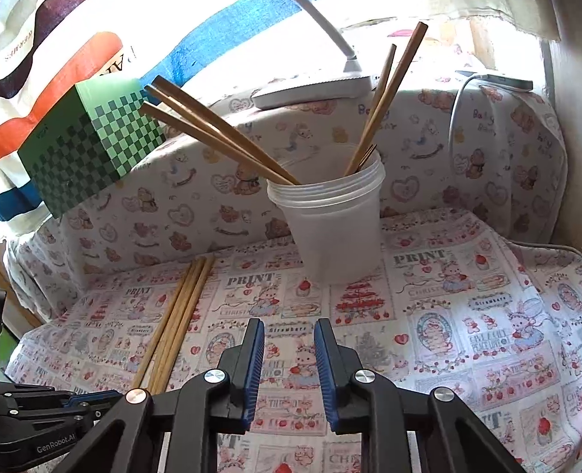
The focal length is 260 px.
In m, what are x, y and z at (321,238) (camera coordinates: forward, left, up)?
(0.206, -0.024, -0.001)

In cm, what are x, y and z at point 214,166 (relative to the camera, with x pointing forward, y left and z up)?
(26.5, 8.1, 7.6)

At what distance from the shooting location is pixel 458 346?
149 millimetres

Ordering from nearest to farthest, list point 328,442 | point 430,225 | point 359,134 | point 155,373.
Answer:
point 328,442 < point 155,373 < point 359,134 < point 430,225

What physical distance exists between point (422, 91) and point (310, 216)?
0.175 meters

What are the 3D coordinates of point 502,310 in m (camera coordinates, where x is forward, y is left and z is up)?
(0.156, -0.172, -0.055)

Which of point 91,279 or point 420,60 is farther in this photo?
point 91,279

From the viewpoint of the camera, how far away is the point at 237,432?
0.060m

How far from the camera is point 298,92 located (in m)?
0.227

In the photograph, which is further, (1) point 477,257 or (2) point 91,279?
(2) point 91,279

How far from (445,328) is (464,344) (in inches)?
0.86

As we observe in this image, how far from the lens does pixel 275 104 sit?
24.8 centimetres

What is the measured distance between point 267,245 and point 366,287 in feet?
0.442

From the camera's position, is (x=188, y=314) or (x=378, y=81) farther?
(x=188, y=314)

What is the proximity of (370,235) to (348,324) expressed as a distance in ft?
0.246

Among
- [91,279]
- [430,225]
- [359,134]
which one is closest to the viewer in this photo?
[359,134]

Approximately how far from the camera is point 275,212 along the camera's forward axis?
0.301m

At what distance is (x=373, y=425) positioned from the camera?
0.173 ft

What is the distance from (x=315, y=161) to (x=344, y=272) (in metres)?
0.115

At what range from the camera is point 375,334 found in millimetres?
182

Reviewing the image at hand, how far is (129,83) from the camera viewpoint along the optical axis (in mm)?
267

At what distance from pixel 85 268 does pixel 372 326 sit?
0.464 metres

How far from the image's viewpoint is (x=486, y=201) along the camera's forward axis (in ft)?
0.857
